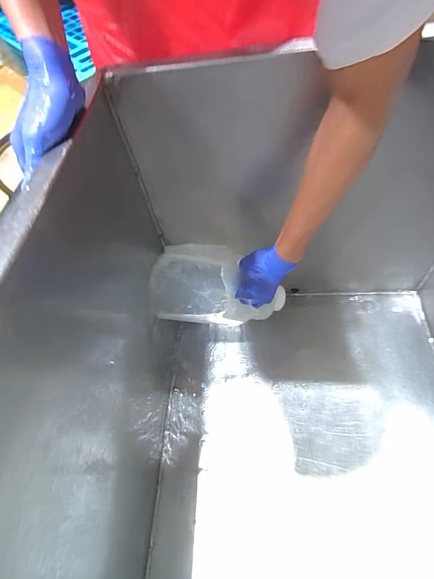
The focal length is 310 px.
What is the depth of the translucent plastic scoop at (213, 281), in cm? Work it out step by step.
Edges: (149, 280), (285, 293)
Physical size ≈ 27.8 cm
Size in the image = √((285 − 149)² + (293 − 280)²) = 137 px
Depth = focal length × physical size ÷ size in the image = 310 × 27.8 ÷ 137 = 62.9 cm
